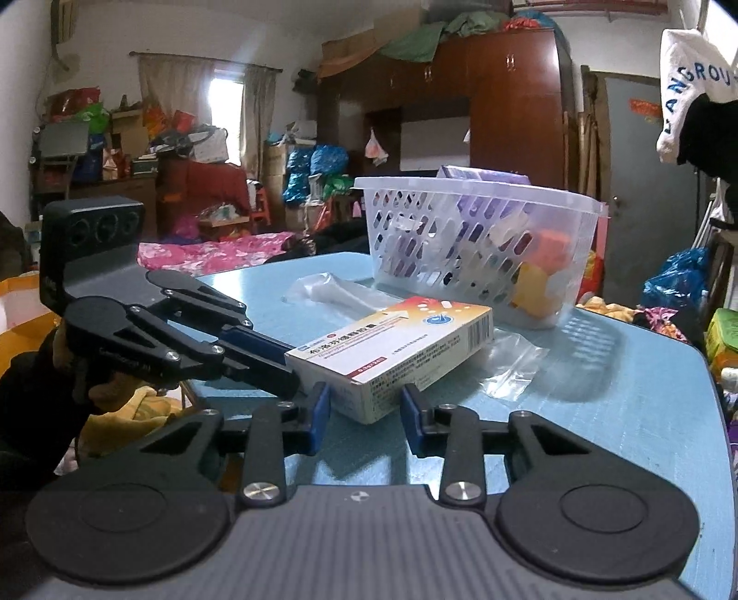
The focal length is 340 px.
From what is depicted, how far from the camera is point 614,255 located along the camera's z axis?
2.05m

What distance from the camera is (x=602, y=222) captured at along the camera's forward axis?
2.08 metres

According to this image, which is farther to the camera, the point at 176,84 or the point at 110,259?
the point at 176,84

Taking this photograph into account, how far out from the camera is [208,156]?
2.65 metres

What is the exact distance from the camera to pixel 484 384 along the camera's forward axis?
20.6 centimetres

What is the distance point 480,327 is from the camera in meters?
0.21

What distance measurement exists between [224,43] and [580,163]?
367.6 centimetres

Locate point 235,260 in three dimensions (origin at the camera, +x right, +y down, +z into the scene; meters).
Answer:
(-0.610, -0.240, 1.506)

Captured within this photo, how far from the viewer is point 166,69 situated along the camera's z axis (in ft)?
7.63

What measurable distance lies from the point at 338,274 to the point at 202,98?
3.50 meters

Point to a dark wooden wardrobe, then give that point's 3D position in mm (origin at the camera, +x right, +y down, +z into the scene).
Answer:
[508,101], at (1050, -1572, 2073)

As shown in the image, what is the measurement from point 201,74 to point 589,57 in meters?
3.67

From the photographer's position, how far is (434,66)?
2369mm

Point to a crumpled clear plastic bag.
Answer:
(508,365)

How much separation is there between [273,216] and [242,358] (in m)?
3.67

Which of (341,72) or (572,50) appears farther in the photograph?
(341,72)

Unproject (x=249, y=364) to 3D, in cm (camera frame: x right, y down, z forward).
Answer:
(-6.5, 2.9, 18.2)

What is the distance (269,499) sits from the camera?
0.06 metres

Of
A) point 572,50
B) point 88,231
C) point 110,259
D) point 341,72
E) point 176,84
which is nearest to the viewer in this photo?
point 88,231
